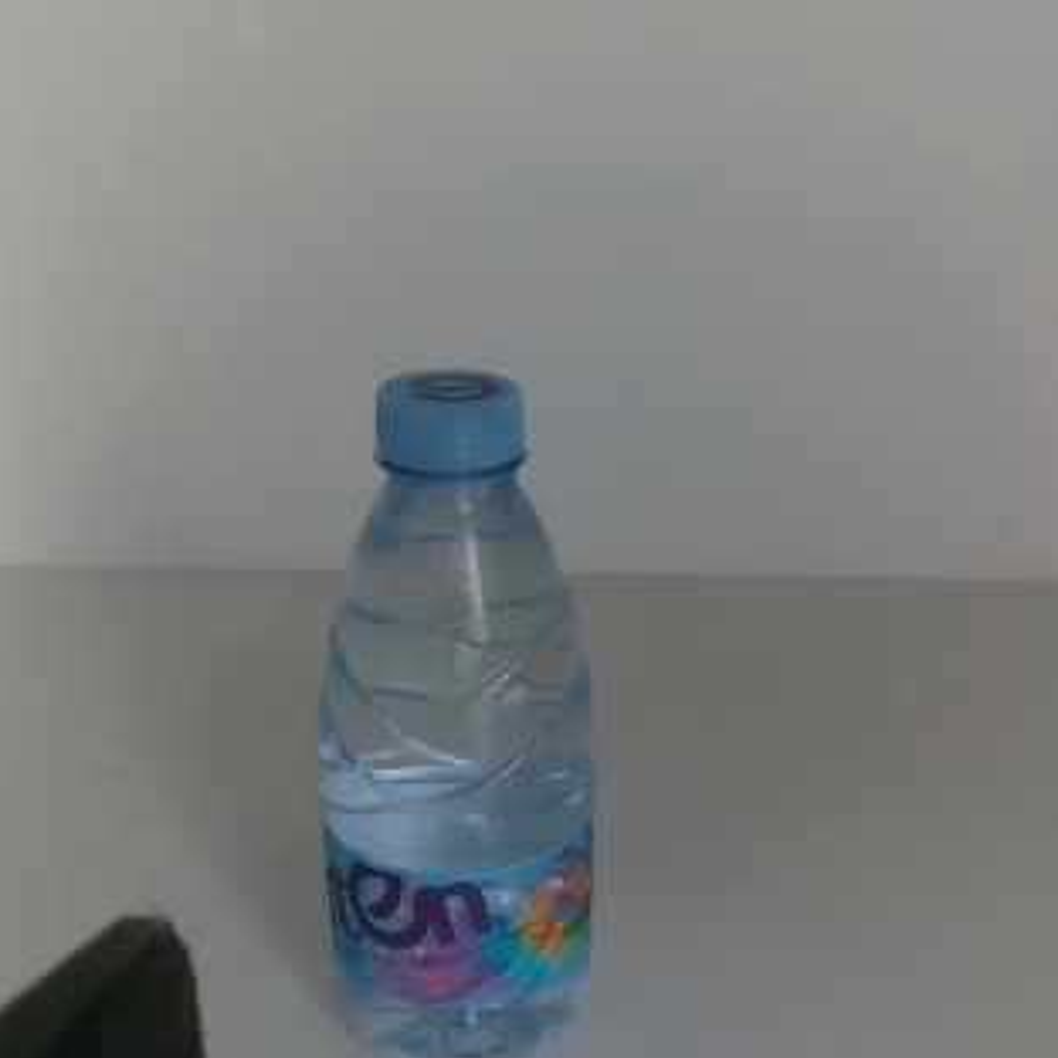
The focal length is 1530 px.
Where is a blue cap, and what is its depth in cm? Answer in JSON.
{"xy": [449, 408], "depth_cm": 32.0}
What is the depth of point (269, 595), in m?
0.639
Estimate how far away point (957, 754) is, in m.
0.529
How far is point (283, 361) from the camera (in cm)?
62.5
